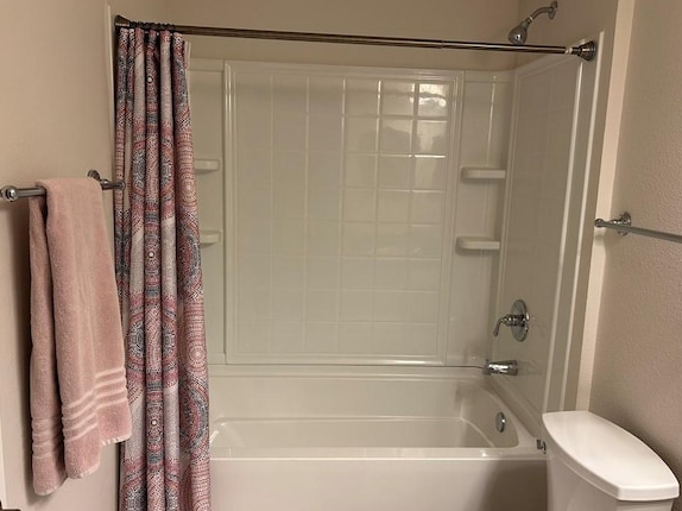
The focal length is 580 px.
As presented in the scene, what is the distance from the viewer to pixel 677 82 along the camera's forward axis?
142 centimetres

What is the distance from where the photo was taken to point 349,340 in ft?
8.67

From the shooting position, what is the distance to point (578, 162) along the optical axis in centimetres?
183

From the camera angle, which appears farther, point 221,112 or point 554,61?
point 221,112

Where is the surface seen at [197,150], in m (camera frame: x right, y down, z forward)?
(-0.61, -0.44, 2.47)

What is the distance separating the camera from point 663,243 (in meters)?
1.45

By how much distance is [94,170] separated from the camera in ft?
4.98

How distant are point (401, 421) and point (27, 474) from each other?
1.72 metres

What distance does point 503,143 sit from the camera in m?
2.54

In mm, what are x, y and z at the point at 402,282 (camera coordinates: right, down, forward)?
(278, 121, 2621)

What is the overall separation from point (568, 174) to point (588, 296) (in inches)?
16.2

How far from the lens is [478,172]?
2.46m

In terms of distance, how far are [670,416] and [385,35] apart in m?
1.84

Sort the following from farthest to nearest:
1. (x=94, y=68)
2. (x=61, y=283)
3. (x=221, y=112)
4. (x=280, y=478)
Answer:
(x=221, y=112) → (x=280, y=478) → (x=94, y=68) → (x=61, y=283)

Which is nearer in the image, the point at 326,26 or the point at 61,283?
the point at 61,283

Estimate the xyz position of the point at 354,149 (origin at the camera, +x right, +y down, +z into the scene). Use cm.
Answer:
(6, -46, 251)

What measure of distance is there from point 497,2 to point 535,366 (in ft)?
5.07

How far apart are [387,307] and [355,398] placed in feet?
1.43

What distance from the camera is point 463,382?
8.51 ft

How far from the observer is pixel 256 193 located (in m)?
2.50

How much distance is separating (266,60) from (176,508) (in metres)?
1.75

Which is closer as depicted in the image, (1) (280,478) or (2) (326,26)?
(1) (280,478)

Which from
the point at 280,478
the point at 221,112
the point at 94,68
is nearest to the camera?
the point at 94,68
